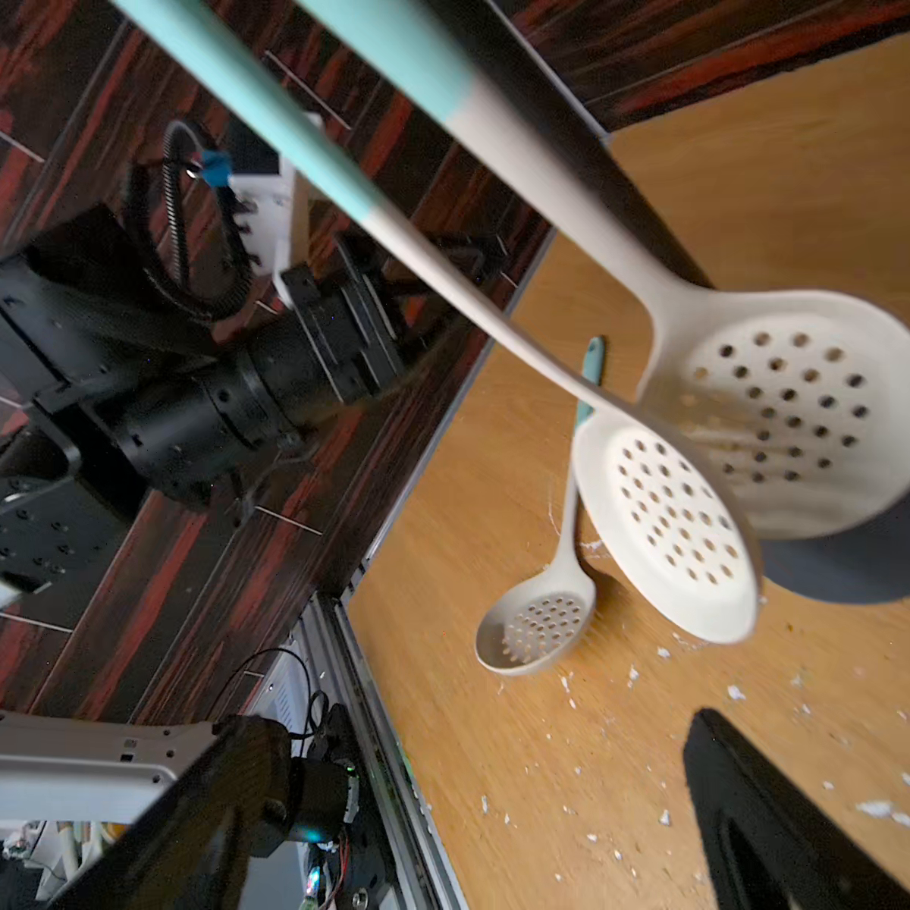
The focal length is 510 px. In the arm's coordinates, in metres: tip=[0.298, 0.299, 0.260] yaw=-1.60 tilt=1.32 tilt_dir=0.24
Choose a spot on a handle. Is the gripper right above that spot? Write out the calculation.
Handle: at (506, 143)
Spot straight below the gripper: (882, 863)
Error right in the picture ≈ 0.046 m (measured parallel to the ground, though from here the point appears left of the landing spot)
Error up in the picture ≈ 0.123 m
Picture right, in the arm's axes = (cos(yaw), sin(yaw)) = (cos(-1.60), sin(-1.60)) = (-0.029, -1.000)
Picture up, in the arm's axes = (-sin(yaw), cos(yaw)) = (1.000, -0.029)
Move = error right · picture right + error up · picture up = 0.046 · (-0.029, -1.000) + 0.123 · (1.000, -0.029) = (0.122, -0.050) m
New position = tip + move = (0.298, 0.299) + (0.122, -0.050) = (0.420, 0.249) m
Length of the move = √(0.122² + (-0.050)²) = 0.132 m
Lined up (within 0.02 m)? 0.132 ≥ 0.02, so no
